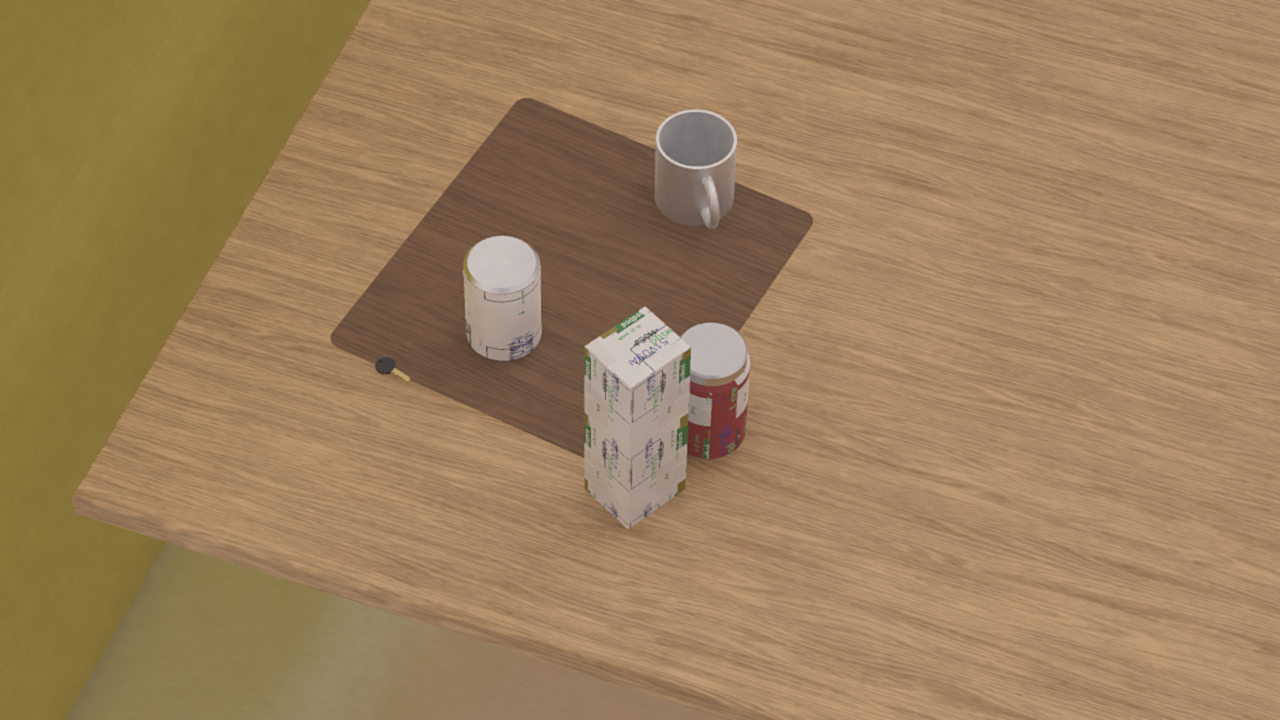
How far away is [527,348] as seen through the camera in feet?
9.911

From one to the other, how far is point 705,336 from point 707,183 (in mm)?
246

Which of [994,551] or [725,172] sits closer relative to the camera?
[994,551]

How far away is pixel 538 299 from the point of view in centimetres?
298.8

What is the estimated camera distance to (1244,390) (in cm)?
301.8

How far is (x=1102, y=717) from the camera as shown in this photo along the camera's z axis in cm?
277.9

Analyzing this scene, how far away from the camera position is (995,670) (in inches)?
110.61

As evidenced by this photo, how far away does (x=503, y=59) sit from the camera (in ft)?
10.787

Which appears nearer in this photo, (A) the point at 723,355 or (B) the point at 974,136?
(A) the point at 723,355

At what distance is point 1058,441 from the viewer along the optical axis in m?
2.976

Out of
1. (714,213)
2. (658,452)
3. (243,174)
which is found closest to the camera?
(658,452)

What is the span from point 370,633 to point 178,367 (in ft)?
2.298

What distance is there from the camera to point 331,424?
2.976 metres

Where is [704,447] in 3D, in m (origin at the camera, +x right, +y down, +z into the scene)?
(0.061, 0.083, 2.934)

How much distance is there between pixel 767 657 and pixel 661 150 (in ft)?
1.848

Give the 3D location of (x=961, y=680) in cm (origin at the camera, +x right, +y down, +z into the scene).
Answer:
(29.2, 29.1, 280.2)

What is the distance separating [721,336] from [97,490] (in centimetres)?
61.0
